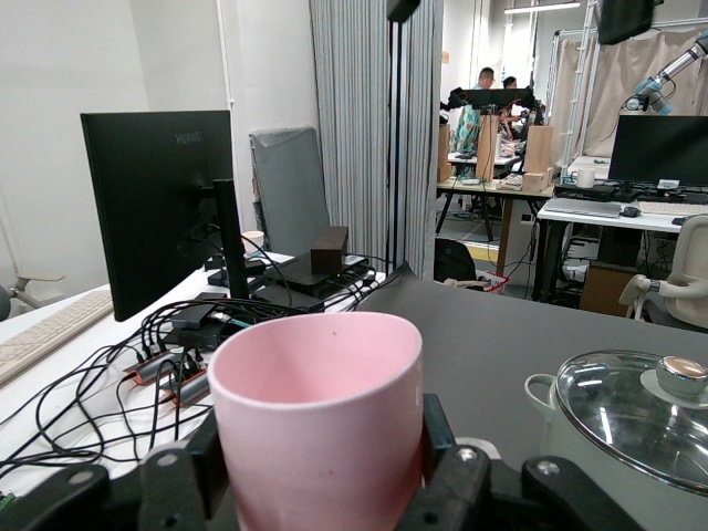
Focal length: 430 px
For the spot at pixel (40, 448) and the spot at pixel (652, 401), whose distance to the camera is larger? the spot at pixel (40, 448)
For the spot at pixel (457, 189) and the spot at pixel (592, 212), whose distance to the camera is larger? the spot at pixel (457, 189)
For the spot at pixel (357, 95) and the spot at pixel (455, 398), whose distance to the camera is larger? the spot at pixel (357, 95)
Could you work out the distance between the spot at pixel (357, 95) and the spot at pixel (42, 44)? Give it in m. 1.48 m
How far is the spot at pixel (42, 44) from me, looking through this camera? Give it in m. 1.93 m
